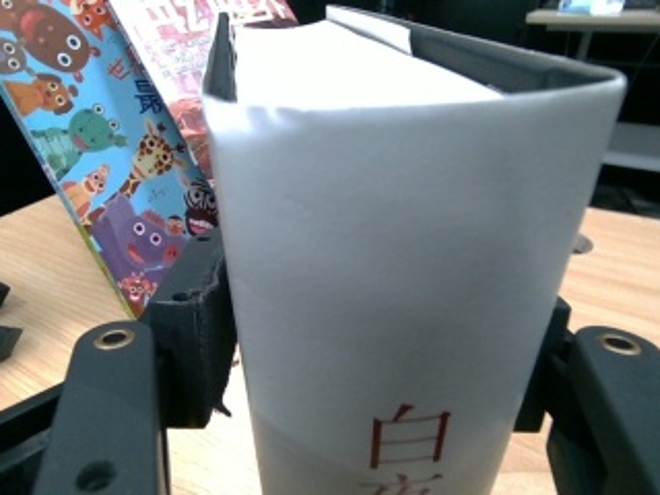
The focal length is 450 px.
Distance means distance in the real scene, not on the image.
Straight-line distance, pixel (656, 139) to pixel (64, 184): 184.7 centimeters.
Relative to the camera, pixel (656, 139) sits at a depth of 158.3 centimeters.
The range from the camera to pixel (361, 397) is 6.3 centimeters.
